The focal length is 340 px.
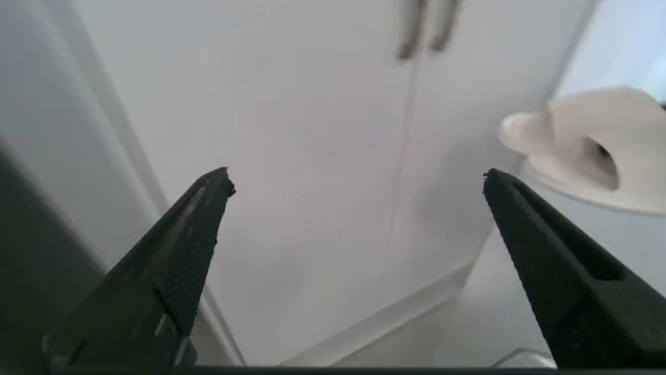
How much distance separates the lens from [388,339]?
719mm

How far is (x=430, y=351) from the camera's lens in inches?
27.58

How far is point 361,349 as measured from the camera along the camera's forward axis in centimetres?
69.3
